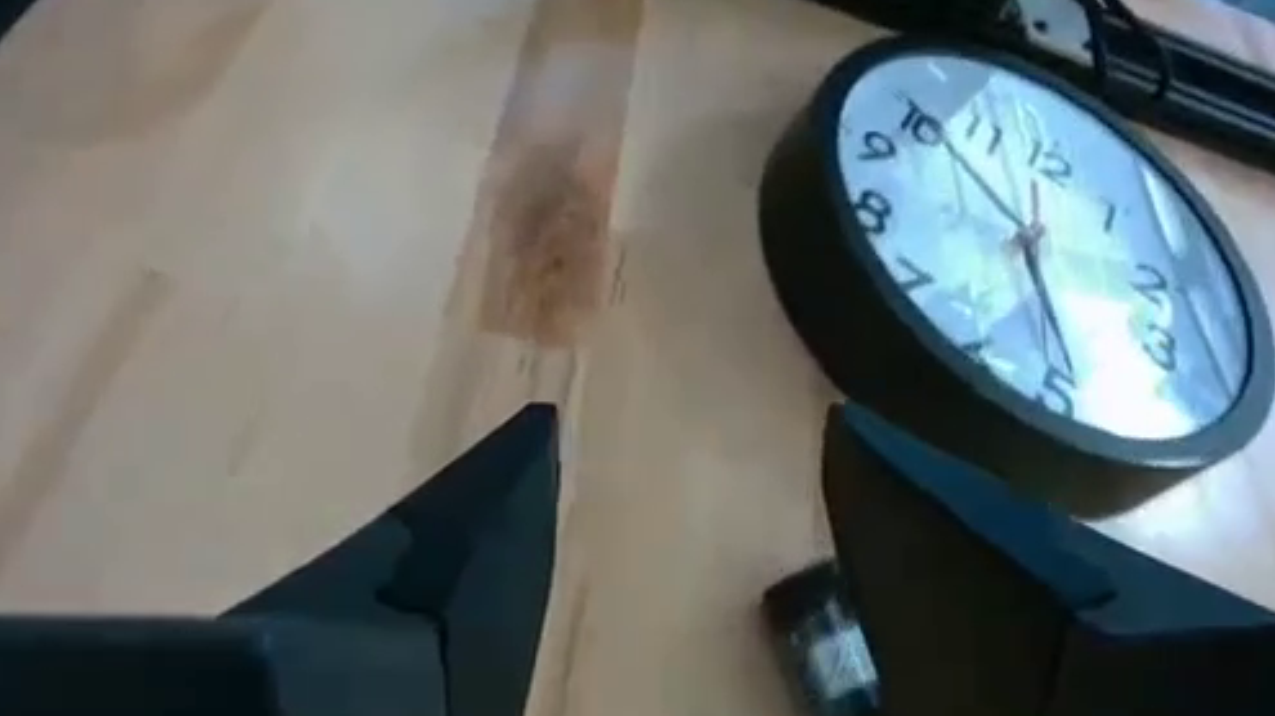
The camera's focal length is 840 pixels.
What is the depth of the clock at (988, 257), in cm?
30.5
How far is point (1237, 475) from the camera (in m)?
0.329
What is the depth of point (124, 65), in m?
0.267
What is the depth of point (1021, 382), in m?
0.271
